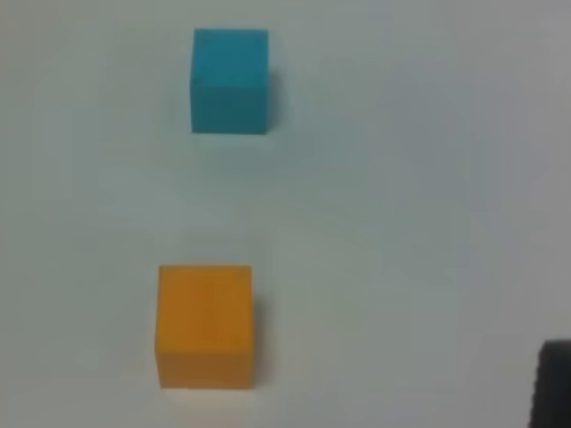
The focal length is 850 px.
Along the camera's viewing axis, the orange cube at (205, 302) is 12.8 inches out.
The width across the cyan-blue cube at (230, 63) works out to 1.4 inches.
The estimated width of the orange cube at (205, 302) is 1.4 inches.
